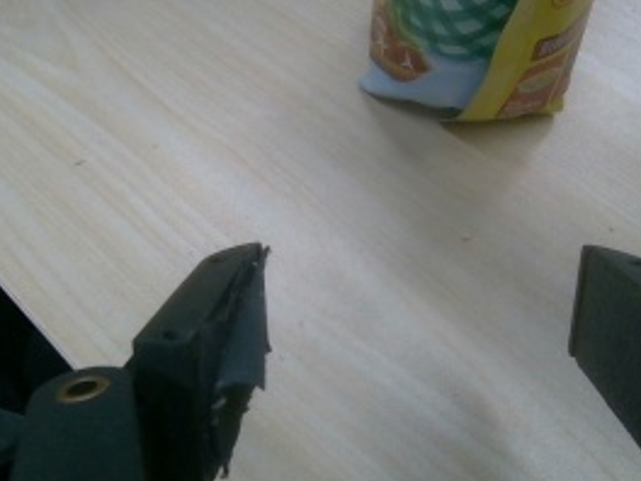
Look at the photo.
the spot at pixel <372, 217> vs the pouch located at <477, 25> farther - The spot at pixel <372, 217>
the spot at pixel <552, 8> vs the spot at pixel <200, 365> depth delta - 2.2 inches
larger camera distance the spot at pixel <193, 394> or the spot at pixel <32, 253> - The spot at pixel <32, 253>
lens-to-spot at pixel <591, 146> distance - 6.7 inches
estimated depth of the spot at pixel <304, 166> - 6.7 inches
